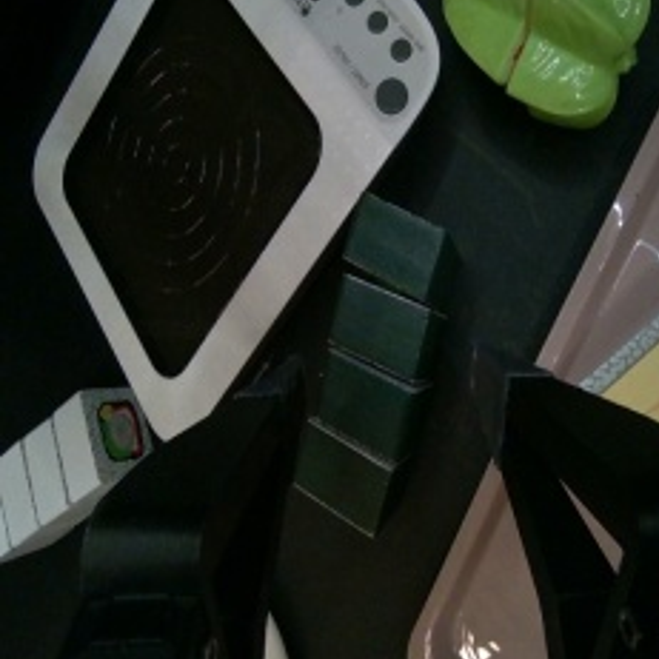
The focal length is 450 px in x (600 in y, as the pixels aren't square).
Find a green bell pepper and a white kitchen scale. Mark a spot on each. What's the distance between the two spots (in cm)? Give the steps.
Green bell pepper: at (557, 27), depth ≈ 15.3 cm
White kitchen scale: at (246, 172), depth ≈ 19.9 cm
Offset in the image plane ≈ 12.2 cm
Depth offset = 19.9 - 15.3 = 4.6 cm
Straight-line distance = sqrt(offset in the image plane^2 + depth offset^2) = sqrt(12.2^2 + 4.6^2) = 13.0 cm
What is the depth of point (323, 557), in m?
0.220
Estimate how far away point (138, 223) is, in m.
0.220
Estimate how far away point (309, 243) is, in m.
0.188
